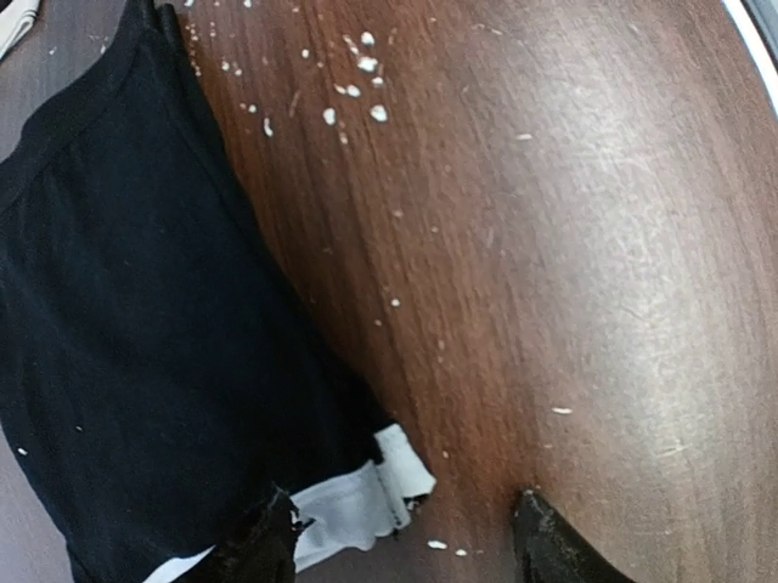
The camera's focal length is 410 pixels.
If the jaws kept going straight ahead, would they pass within 43 mm of the black cloth located at (174, 388)? Answer yes or no.
Answer:
No
If we only count the gripper's forward direction, how far is the black cloth located at (174, 388) from the fingertips?
Answer:
Looking down the gripper's axis, the fingertips are behind the black cloth located at (174, 388) by 27 mm.
